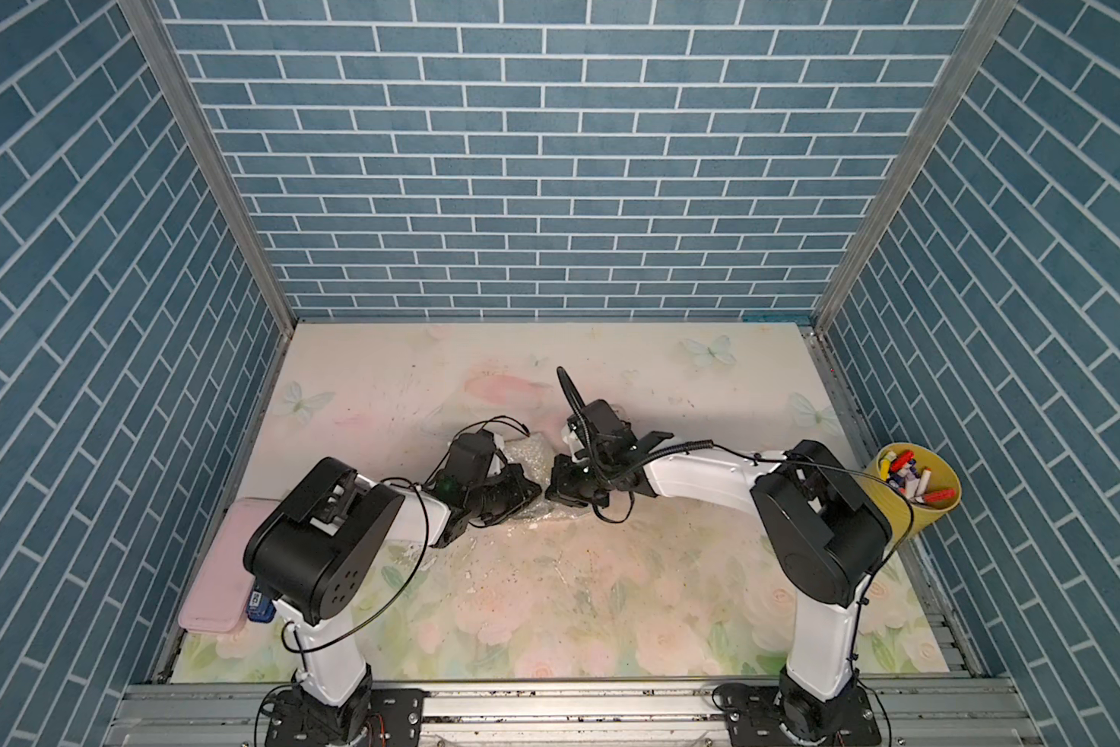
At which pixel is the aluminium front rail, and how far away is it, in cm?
(150, 719), 76.1 cm
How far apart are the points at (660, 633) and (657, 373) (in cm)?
50.3
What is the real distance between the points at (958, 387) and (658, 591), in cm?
56.6
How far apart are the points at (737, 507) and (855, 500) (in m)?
0.107
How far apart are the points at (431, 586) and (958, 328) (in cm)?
91.5
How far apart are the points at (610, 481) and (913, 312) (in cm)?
66.9
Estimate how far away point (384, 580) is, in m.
0.876
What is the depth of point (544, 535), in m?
0.925
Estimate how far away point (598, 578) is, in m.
0.878
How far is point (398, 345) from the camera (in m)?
1.209
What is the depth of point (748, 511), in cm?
56.8
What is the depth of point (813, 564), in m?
0.505
